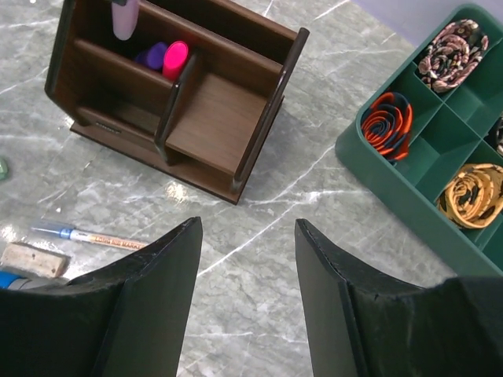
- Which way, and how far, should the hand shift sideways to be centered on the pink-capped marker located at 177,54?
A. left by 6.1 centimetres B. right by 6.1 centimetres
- A.
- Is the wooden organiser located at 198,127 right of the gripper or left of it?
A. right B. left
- B.
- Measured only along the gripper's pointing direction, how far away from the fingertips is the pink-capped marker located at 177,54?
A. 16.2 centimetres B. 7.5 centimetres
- A.
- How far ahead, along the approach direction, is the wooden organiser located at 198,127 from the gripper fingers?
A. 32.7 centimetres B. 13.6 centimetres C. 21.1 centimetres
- B.
